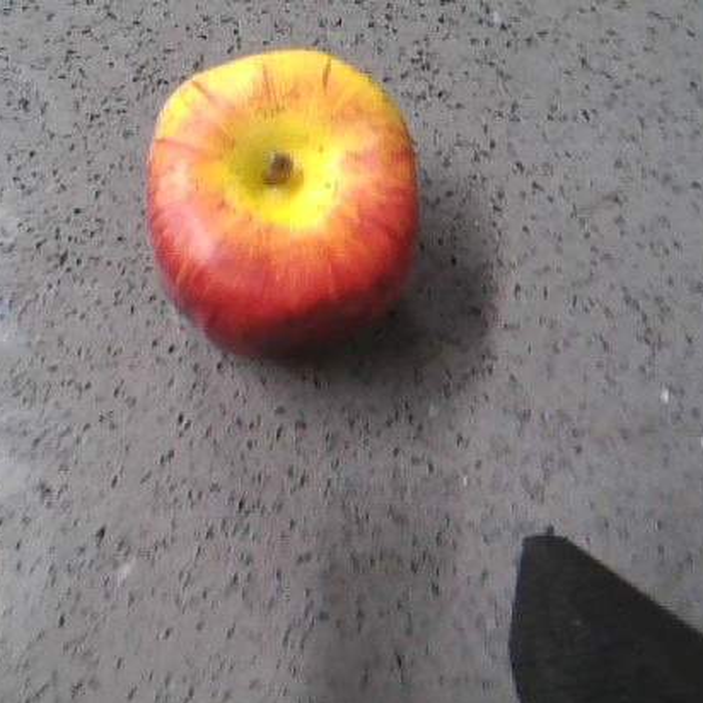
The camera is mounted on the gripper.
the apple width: 6.2 cm
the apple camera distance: 19.2 cm
